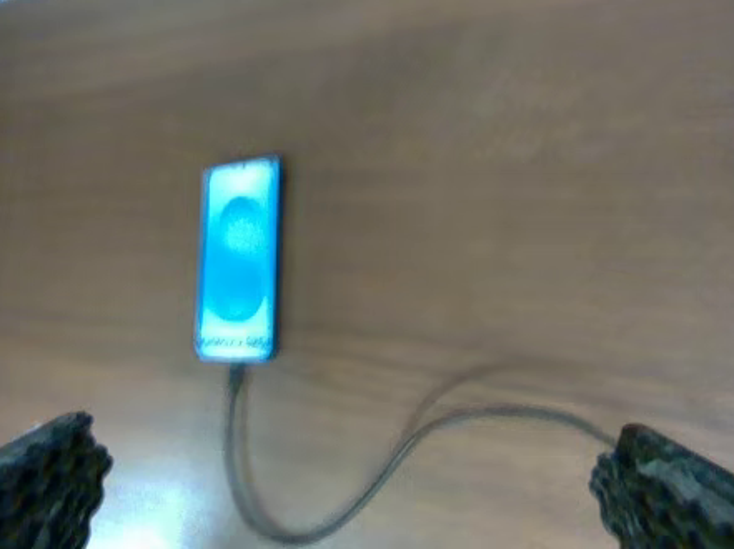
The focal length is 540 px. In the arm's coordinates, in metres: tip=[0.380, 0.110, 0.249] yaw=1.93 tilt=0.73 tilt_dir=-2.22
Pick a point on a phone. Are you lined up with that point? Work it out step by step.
Phone: pixel (242, 183)
Going straight down, the gripper lands at: (543, 372)
Error right in the picture ≈ -0.223 m
Error up in the picture ≈ 0.142 m
Picture right, in the arm's axes = (cos(yaw), sin(yaw)) = (cos(1.93), sin(1.93)) = (-0.352, 0.936)
Picture up, in the arm's axes = (-sin(yaw), cos(yaw)) = (-0.936, -0.352)
Move = error right × picture right + error up × picture up = -0.223 × (-0.352, 0.936) + 0.142 × (-0.936, -0.352) = (-0.054, -0.259) m
New position = tip + move = (0.380, 0.110) + (-0.054, -0.259) = (0.326, -0.149) m
Distance to move = √((-0.054)² + (-0.259)²) = 0.265 m
Lined up (within 0.02 m)? 0.265 ≥ 0.02, so no
